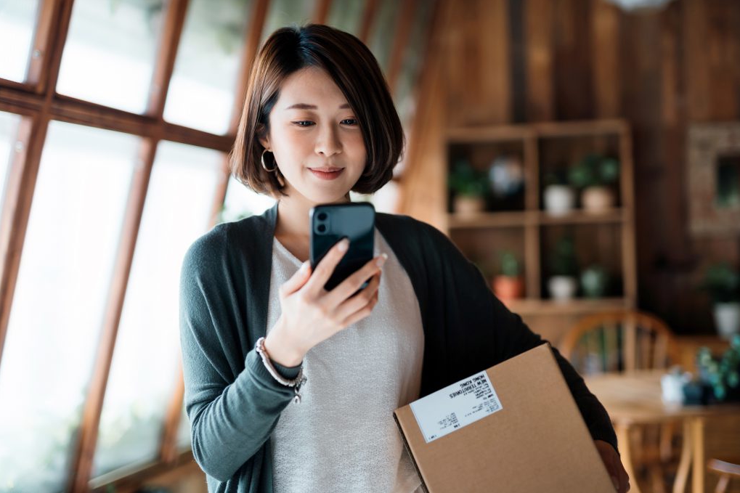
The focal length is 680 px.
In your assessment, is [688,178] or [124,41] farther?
[688,178]

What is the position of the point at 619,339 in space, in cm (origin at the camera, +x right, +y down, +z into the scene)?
(160, 60, 436)

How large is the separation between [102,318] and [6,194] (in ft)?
2.29

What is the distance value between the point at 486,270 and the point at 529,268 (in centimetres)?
35

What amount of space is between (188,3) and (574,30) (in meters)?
3.13

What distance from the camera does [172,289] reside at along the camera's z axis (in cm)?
288

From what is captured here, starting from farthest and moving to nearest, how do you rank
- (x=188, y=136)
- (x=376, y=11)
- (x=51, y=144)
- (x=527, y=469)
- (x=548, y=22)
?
(x=548, y=22) → (x=376, y=11) → (x=188, y=136) → (x=51, y=144) → (x=527, y=469)

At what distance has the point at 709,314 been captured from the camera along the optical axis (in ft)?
14.6

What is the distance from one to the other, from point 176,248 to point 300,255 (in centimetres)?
190

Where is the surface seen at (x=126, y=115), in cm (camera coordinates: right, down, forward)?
(-81, -44, 226)

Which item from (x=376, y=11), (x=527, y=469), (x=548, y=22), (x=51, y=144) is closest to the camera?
(x=527, y=469)

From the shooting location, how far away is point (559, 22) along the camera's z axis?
15.4 feet

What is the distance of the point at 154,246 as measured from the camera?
271 centimetres

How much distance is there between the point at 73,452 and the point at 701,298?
3.84 metres

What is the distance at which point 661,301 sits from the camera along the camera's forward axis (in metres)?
4.54

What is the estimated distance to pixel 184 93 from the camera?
2.62m

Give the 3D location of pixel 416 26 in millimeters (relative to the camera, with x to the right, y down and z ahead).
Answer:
(316, -1495, 4613)

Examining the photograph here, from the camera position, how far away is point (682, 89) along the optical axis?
14.8 ft

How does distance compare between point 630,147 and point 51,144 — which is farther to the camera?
point 630,147

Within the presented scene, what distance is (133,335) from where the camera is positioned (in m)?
2.74

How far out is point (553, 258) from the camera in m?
4.60

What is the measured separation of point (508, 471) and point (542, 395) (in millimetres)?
121

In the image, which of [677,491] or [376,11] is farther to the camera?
[376,11]
